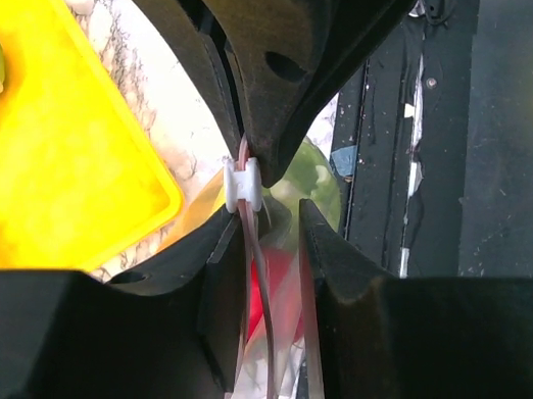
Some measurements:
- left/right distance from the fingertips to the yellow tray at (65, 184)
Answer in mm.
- Estimate: 239 millimeters to the left.
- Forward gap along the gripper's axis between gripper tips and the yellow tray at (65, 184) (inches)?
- 7.0 inches along the approach axis.
